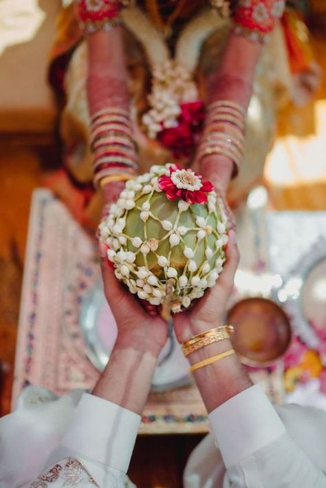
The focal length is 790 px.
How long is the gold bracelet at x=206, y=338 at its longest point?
roughly 64 millimetres
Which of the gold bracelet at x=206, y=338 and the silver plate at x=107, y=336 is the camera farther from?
the silver plate
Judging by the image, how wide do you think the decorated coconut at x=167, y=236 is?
roughly 141 millimetres
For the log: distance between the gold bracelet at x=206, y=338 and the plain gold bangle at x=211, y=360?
roughly 25 millimetres
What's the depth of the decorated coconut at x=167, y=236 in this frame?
roughly 867 millimetres
